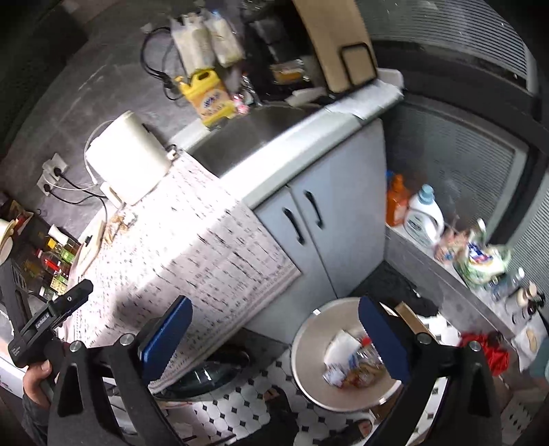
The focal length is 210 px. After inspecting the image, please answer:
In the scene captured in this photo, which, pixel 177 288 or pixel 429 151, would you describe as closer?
pixel 177 288

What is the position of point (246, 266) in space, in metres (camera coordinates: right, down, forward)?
(-0.058, 0.065, 0.440)

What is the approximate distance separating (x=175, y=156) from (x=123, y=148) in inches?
7.83

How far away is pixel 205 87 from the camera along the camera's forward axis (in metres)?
0.60

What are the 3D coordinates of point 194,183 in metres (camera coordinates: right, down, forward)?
(-0.185, -0.118, 0.452)

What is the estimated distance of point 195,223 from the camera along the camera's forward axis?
0.36 m

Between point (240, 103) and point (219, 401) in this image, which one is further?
point (219, 401)

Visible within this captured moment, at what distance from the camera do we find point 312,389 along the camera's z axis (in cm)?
34.7

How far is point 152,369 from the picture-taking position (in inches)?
2.59

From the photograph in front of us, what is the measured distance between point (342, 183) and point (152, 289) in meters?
0.49

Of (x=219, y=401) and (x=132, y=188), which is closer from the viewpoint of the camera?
(x=132, y=188)

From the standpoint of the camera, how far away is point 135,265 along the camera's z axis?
1.241 feet

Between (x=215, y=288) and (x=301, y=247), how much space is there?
242mm

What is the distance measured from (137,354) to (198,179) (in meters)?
0.45

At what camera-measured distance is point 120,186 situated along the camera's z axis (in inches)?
19.80

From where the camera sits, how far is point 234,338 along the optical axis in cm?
63.1

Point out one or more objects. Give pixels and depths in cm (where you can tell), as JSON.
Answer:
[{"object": "red bag", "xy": [487, 347]}, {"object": "brown paper", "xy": [114, 227], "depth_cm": 57.0}, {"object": "bin", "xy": [318, 339], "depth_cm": 47.4}, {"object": "cardboard box", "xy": [411, 315], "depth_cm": 52.8}]

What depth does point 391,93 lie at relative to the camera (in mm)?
392
